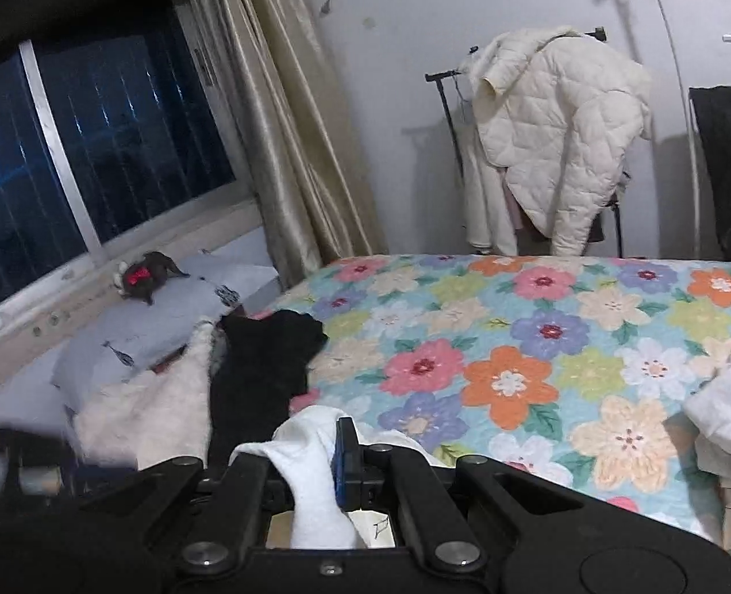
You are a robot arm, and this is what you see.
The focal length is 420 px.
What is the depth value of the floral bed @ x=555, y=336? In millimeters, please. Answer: 734 millimeters
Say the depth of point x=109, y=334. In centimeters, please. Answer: 99.7 centimeters
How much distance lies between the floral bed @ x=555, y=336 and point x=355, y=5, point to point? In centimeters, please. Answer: 165.7 centimeters
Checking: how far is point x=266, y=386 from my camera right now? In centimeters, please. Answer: 75.3 centimeters
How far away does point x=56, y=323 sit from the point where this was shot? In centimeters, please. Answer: 110.0 centimeters
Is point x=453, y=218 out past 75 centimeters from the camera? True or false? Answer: true
